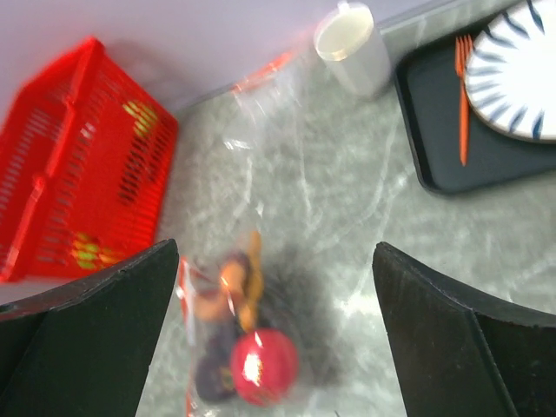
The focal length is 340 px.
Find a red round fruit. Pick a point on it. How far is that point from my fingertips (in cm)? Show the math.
Where the fingertips would meet: at (272, 249), depth ~ 14.9 cm
Red round fruit: at (265, 360), depth ~ 37.0 cm
Forward = object depth - fingertip depth = 37.0 - 14.9 = 22.1 cm
Right of the fingertips ~ -1.5 cm
Down from the fingertips ~ 14.9 cm
Distance = sqrt(forward**2 + right**2 + down**2) = sqrt(22.1**2 + (-1.5)**2 + 14.9**2) = 26.7 cm
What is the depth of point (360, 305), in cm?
43.0
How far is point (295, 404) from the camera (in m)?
0.430
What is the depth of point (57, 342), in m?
0.073
